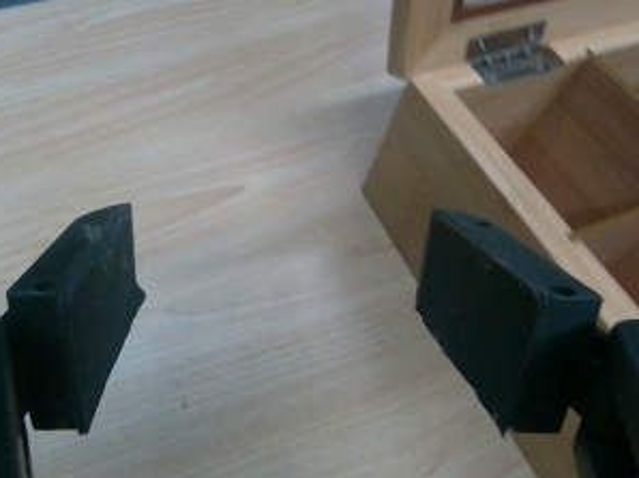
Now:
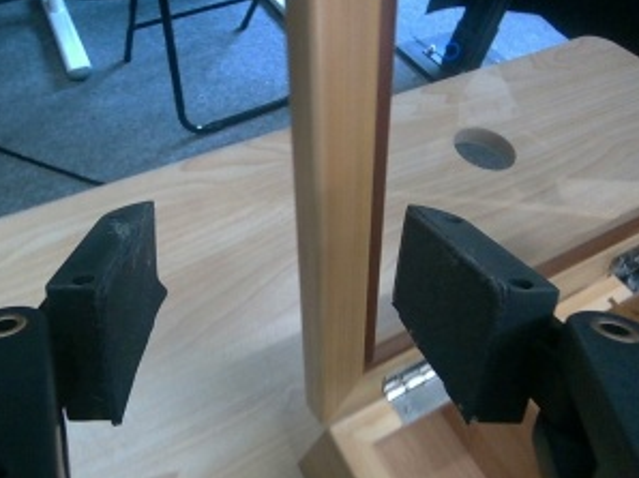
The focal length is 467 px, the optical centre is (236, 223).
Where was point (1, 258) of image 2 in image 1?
[78, 22]
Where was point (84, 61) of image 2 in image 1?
out of view
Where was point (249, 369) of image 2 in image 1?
[316, 119]
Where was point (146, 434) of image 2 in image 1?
[215, 156]
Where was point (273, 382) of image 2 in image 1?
[339, 130]
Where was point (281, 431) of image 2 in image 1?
[346, 166]
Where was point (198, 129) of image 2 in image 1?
hidden
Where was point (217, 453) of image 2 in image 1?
[283, 176]
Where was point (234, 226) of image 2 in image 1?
[304, 13]
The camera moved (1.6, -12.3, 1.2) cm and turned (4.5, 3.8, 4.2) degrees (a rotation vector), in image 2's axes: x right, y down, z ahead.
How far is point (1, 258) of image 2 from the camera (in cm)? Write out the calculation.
In image 1: (78, 22)
Lens distortion: small
Corrected for the turn = (78, 22) rotated by (-4.5, -3.8, -4.2) degrees = (35, 73)
Shift in y = 73 - 258 = -185 px
Pixels from centre = 73 - 223 = -150 px
Depth = (focal length * move down - pixels from centre * move ahead) / shift = (467 * (-12.3) - (-150) * 1.2) / (-185) = (-5744.1 - (-180)) / (-185) = -5564.1 / (-185) = 30.1 cm
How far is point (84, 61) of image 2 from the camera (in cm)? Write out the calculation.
In image 1: out of view, so can't triangulate
Estimated depth ~ 134.5 cm
